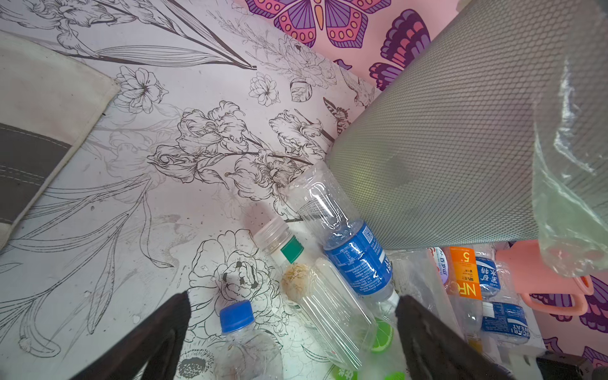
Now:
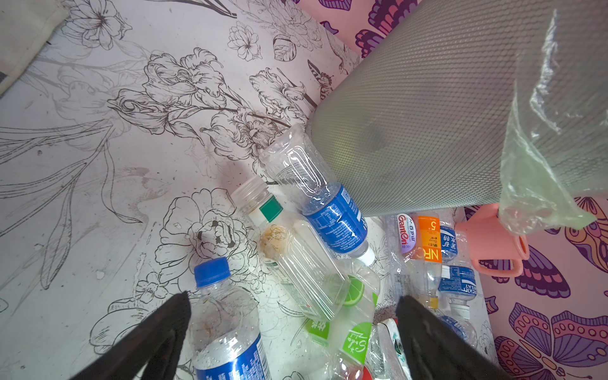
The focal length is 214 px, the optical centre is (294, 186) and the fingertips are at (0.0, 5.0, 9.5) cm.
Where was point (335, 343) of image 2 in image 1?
out of view
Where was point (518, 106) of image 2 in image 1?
[541, 147]
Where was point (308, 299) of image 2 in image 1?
[333, 345]
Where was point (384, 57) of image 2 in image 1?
[397, 96]
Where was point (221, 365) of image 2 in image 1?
out of view
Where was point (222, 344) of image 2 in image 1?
out of view
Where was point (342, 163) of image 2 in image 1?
[363, 197]
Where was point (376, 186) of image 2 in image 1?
[400, 220]
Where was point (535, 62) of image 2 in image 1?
[554, 105]
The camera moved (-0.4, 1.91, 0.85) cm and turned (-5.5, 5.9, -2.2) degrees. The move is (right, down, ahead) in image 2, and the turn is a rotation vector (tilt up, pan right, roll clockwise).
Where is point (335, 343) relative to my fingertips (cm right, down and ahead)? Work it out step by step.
In image 1: out of view, so can't triangulate
Estimated depth ~ 22.6 cm
Right of the camera ~ 4.4 cm
Down from the camera ~ 15.6 cm
From the fingertips = (right, down, depth) - fingertips = (4.4, 15.6, 22.6) - (0.0, 5.0, 9.5) = (4.4, 10.6, 13.1) cm
Between the fingers? no
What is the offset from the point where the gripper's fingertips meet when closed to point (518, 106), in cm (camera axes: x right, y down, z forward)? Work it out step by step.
In image 1: (541, 147)
Lens distortion: small
Without the rotation = (541, 147) rotated by (5.5, -5.9, 2.2) degrees = (500, 139)
Shift in y = 139 - 106 = 33 px
Pixels from centre = 139 - 186 = -47 px
Depth = (focal length * move down - pixels from centre * move ahead) / shift = (214 * 1.91 - (-47) * 0.85) / 33 = (408.74 - (-39.95)) / 33 = 448.69 / 33 = 13.6 cm
Right of the camera ~ 14.4 cm
Down from the camera ~ -4.8 cm
From the fingertips = (right, down, depth) - fingertips = (14.4, -4.8, 13.6) - (0.0, 5.0, 9.5) = (14.4, -9.8, 4.1) cm
Between the fingers? no
